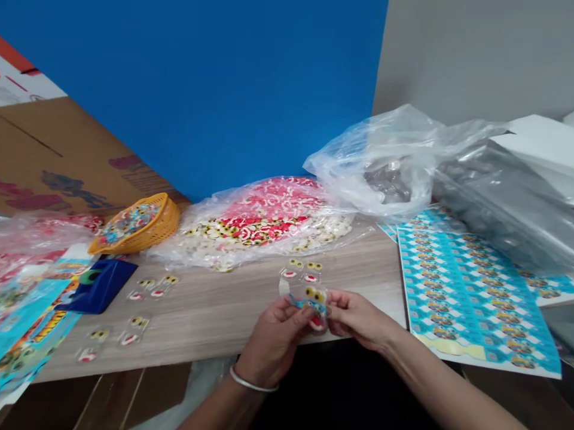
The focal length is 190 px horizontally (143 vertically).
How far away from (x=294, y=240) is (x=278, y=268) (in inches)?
4.03

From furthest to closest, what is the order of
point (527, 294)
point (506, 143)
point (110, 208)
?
point (110, 208) > point (506, 143) > point (527, 294)

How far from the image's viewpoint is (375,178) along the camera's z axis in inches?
22.97

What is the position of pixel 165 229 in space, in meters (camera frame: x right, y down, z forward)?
(-0.334, 0.055, 0.562)

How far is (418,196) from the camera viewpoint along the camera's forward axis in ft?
1.58

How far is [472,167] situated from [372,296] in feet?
1.66

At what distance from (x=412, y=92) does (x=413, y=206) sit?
2.834ft

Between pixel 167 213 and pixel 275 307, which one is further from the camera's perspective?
pixel 167 213

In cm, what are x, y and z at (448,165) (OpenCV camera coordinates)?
(46.8, -19.3, 49.1)

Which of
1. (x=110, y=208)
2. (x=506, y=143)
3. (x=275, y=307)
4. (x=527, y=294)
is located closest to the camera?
(x=275, y=307)

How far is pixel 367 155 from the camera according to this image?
0.51 meters

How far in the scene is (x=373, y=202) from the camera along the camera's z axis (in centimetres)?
45.3

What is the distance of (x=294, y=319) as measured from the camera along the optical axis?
0.25 m

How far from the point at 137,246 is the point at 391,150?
31.15 inches

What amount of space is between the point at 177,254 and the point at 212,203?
21.1 cm

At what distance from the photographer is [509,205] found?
1.097 ft

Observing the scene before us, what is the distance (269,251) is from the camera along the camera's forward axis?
0.49m

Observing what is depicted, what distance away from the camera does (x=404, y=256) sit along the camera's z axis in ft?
1.41

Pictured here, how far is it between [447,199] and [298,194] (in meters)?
0.43

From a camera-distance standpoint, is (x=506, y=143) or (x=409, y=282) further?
(x=506, y=143)

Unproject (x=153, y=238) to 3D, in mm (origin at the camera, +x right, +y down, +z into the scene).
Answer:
(-360, 85, 555)

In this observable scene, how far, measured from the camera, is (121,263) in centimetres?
57.7

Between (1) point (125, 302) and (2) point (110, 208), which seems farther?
(2) point (110, 208)
